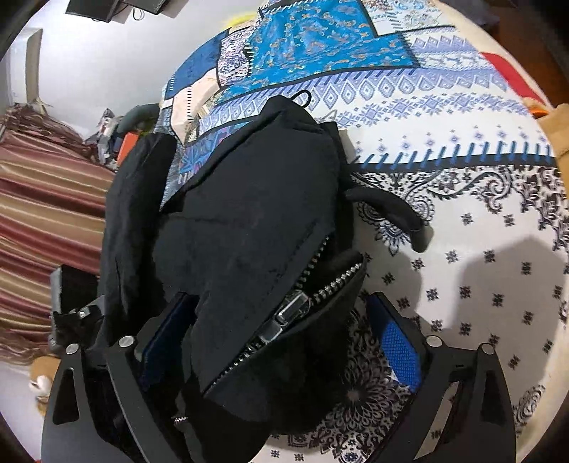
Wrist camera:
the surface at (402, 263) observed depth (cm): 10
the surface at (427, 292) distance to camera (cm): 9
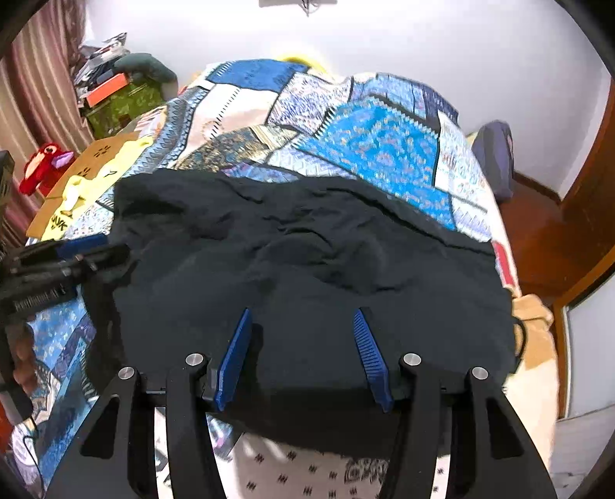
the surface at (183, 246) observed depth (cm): 17
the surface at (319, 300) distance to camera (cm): 14
